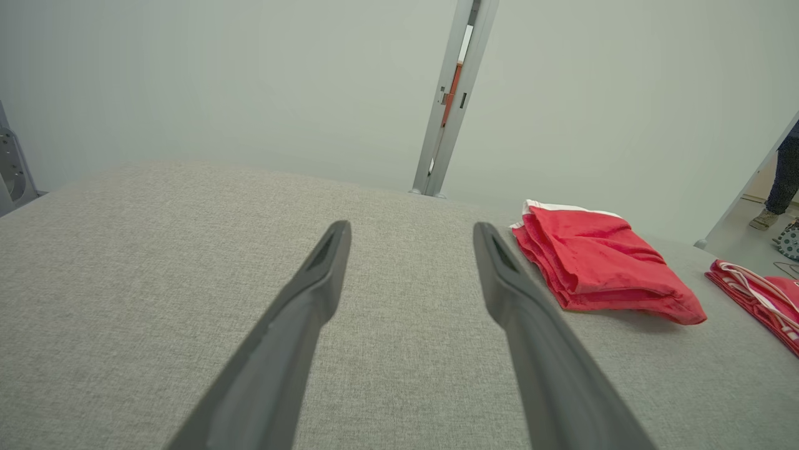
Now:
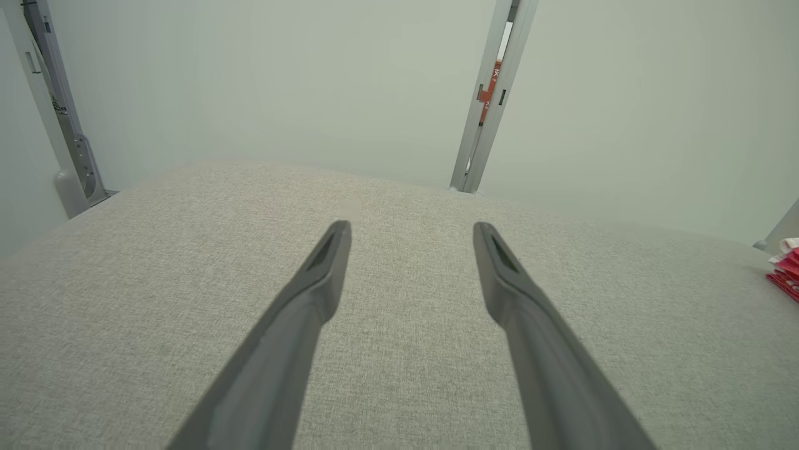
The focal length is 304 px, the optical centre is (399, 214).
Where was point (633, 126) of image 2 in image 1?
[585, 131]
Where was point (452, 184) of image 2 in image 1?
[415, 185]
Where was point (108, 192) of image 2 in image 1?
[39, 193]
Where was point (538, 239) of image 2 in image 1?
hidden
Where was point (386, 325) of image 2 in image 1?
[332, 338]
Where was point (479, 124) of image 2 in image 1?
[441, 125]
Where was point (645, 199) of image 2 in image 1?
[597, 201]
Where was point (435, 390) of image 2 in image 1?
[380, 407]
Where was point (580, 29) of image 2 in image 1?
[537, 35]
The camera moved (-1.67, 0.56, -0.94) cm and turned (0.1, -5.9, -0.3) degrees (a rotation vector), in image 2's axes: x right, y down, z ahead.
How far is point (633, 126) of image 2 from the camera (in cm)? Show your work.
Match in image 1: (585, 131)
Lens distortion: small
Corrected for the turn = (585, 131) rotated by (-0.1, 5.9, 0.3) degrees = (631, 127)
Parallax in x = 631 - 633 = -2 px, too small to triangulate
Depth ≈ 72.2 cm
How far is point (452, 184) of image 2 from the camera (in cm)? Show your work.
Match in image 1: (415, 185)
Lens distortion: small
Corrected for the turn = (415, 185) rotated by (-0.1, 5.9, 0.3) degrees = (447, 185)
Parallax in x = 447 - 452 = -5 px, too small to triangulate
Depth ≈ 80.9 cm
